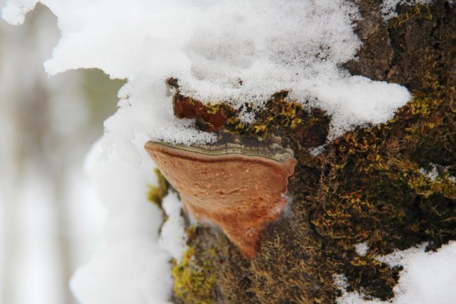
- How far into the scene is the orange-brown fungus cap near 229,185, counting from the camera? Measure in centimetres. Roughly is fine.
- 27 cm
